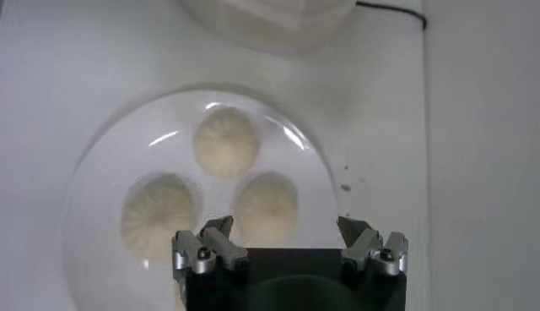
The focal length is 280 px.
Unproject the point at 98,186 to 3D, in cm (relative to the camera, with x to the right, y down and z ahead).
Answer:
(-19.0, 3.0, 30.1)

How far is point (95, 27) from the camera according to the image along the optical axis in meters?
0.34

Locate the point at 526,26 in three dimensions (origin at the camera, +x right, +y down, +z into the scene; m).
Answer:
(0.317, -0.165, 0.349)

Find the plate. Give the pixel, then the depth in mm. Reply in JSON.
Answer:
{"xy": [283, 152], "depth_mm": 377}

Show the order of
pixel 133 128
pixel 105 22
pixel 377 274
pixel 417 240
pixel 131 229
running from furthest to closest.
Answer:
pixel 417 240
pixel 105 22
pixel 133 128
pixel 131 229
pixel 377 274

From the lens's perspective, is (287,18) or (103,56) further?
(103,56)

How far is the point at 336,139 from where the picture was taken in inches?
16.60

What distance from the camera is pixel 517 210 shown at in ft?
1.09

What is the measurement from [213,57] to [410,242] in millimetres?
410

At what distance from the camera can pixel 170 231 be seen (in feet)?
0.94

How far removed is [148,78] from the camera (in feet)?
1.16

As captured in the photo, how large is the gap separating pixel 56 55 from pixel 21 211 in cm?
18.0

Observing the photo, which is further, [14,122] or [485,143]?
[485,143]

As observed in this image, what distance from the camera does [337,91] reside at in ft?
1.44

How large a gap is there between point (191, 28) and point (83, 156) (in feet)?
0.70

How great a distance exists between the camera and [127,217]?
283 millimetres

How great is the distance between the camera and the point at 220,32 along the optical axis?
0.39m

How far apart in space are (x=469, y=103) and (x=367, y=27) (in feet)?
0.66
